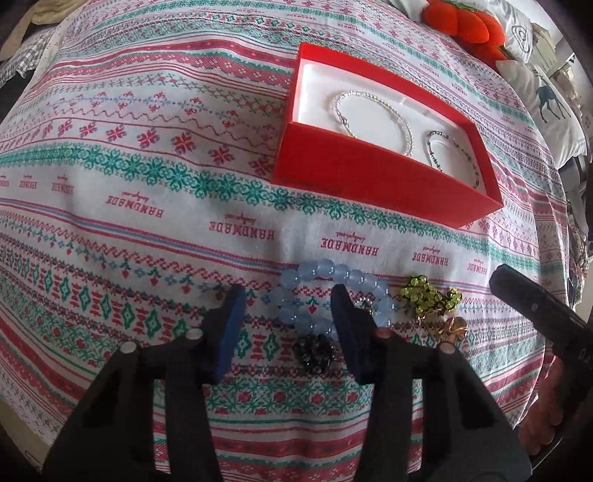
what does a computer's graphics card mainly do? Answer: renders images for the display
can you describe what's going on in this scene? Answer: a black gripper is reaching over a patterned cloth in red, green and white, with some beaded jewelry lying on it. farther back there's a red box with a white inside holding two more pieces of beaded jewelry. some cushions and something orange are at the top right, and part of a hand shows at the right edge.
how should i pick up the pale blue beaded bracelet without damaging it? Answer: pinch a few of its beads gently and lift slowly so the string doesn't get stretched or snagged.
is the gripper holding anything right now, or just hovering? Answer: it doesn't seem to be holding anything, its black fingers are open over the jewelry on the cloth.
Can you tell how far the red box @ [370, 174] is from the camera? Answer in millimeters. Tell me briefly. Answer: About 122 mm from the camera.
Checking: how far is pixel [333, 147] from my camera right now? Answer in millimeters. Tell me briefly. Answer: That's 106 mm.
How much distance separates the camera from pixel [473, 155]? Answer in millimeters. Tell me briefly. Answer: Somewhere near 149 mm.
